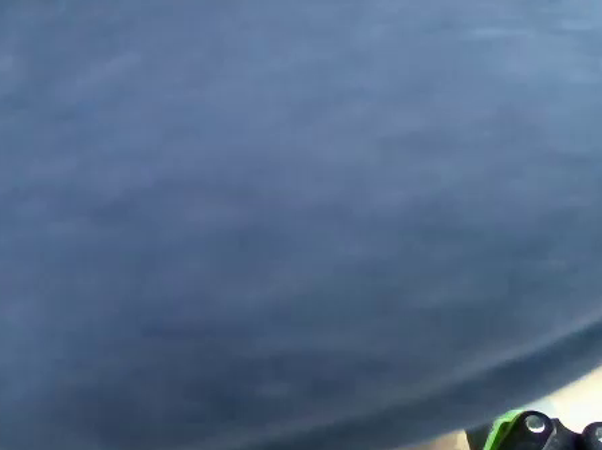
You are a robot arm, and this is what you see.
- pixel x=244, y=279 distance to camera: 8.4cm
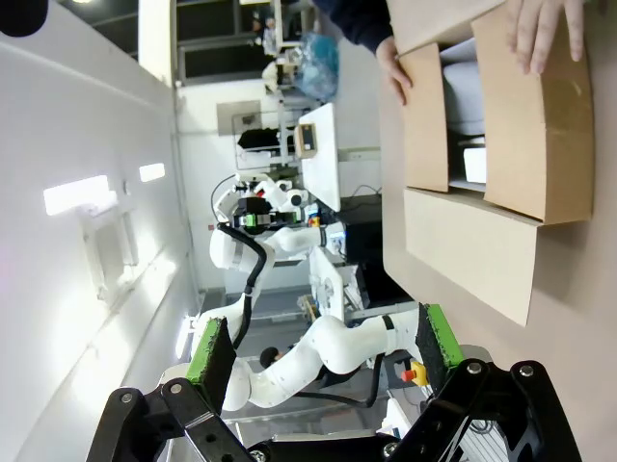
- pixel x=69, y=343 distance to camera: 188.9cm
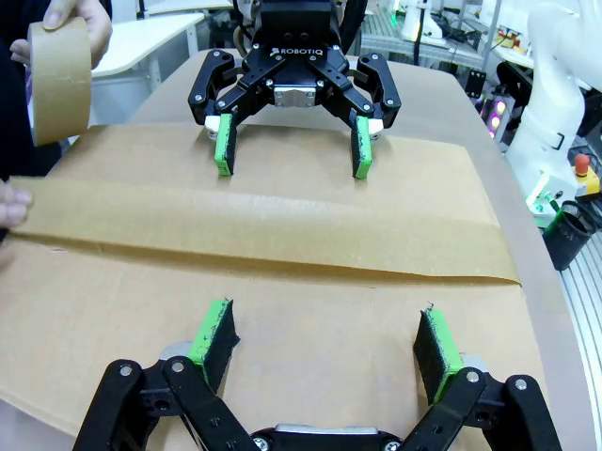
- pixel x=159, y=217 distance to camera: 19.4cm
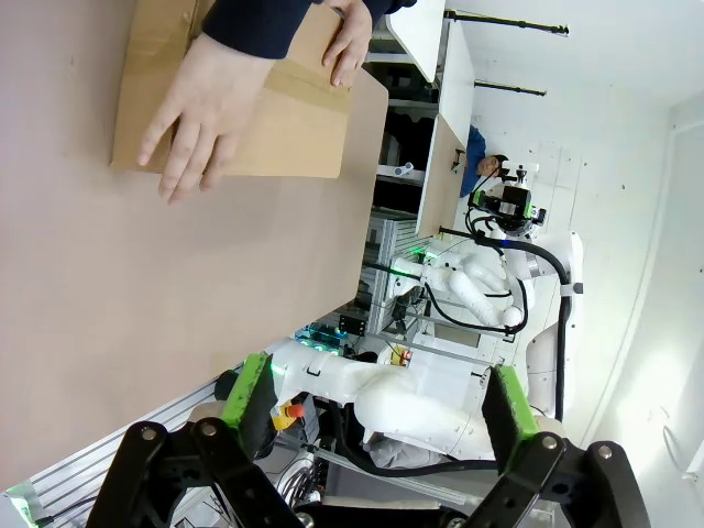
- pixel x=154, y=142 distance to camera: 28.9cm
